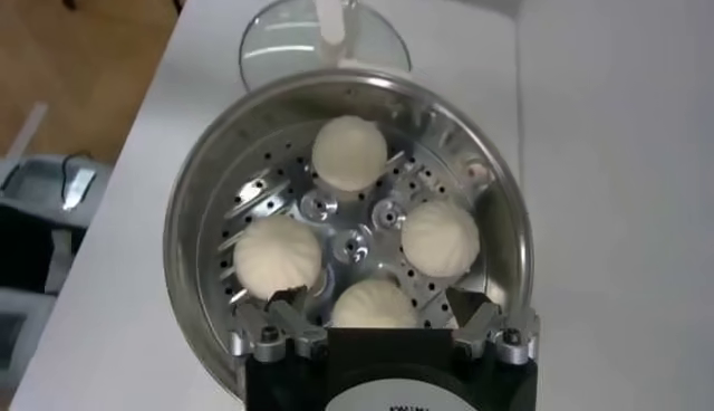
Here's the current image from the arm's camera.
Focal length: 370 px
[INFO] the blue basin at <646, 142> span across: blue basin not visible
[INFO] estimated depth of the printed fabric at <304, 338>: no printed fabric in this image
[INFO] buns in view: yes
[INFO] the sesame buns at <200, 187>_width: sesame buns not found
